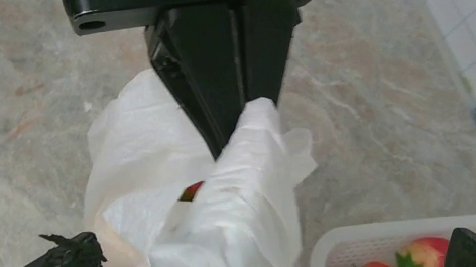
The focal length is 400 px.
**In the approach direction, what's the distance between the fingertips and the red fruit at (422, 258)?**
Roughly 20.3 centimetres

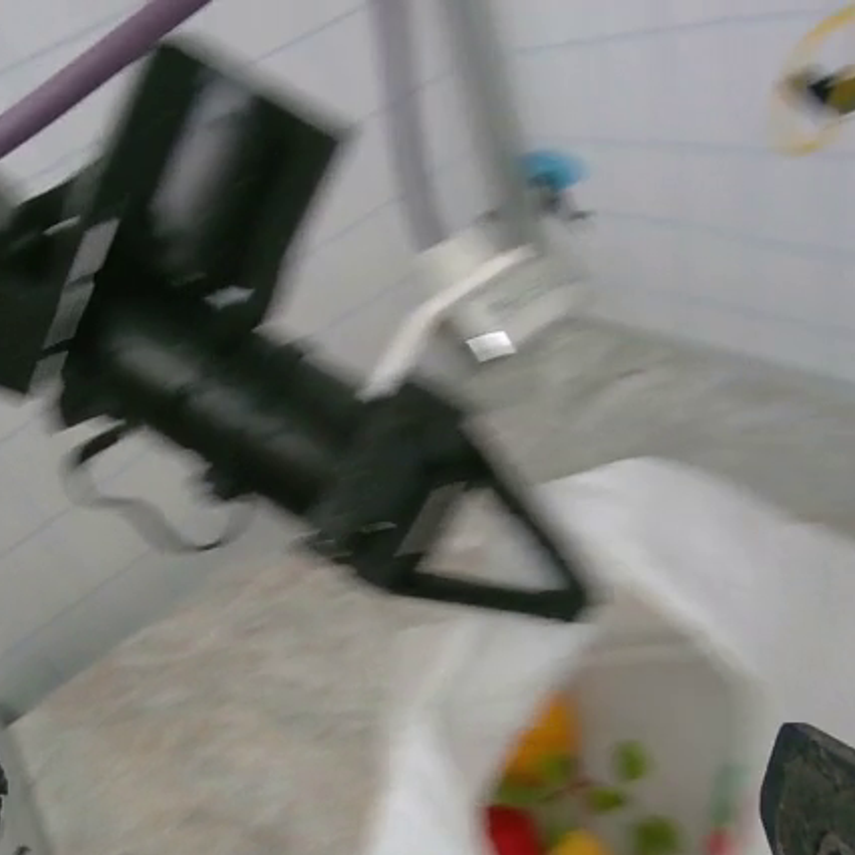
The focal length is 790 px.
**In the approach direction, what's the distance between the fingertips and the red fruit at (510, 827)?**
Roughly 24.7 centimetres

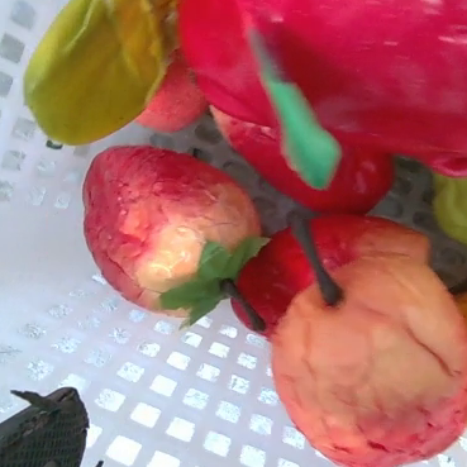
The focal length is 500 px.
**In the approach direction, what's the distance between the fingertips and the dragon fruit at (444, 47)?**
Roughly 1.0 centimetres

